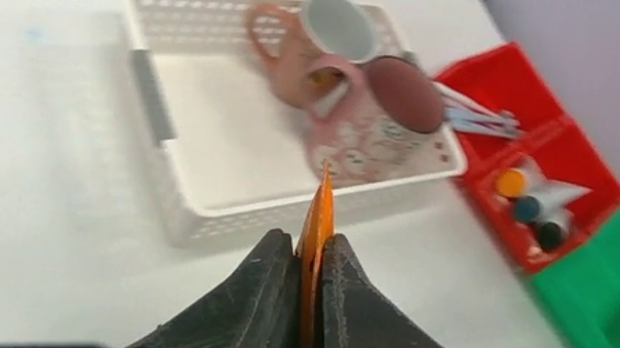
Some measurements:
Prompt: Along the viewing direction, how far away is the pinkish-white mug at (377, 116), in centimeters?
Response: 51.0 cm

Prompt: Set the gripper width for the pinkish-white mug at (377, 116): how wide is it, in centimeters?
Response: 12.3 cm

